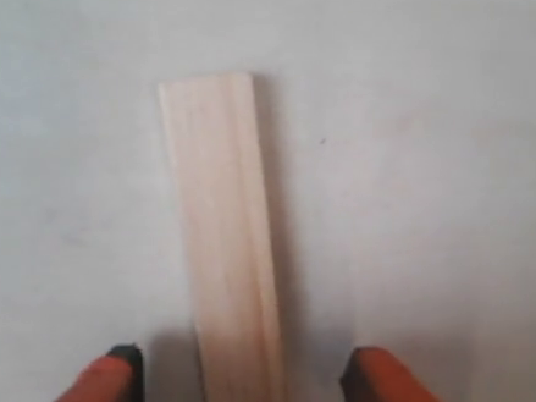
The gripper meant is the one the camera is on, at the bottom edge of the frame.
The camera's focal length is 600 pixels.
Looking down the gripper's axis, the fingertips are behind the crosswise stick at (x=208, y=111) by 0.016 metres.
